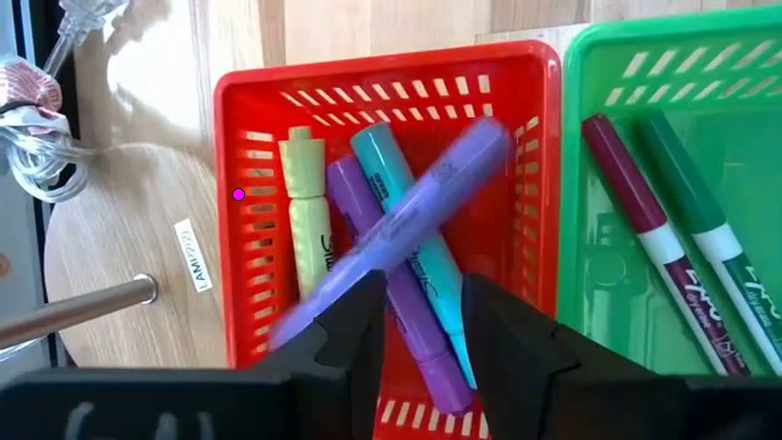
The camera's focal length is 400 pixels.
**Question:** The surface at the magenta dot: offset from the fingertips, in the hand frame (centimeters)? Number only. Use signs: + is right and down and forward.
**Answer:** (-6.9, -1.5, 4.6)

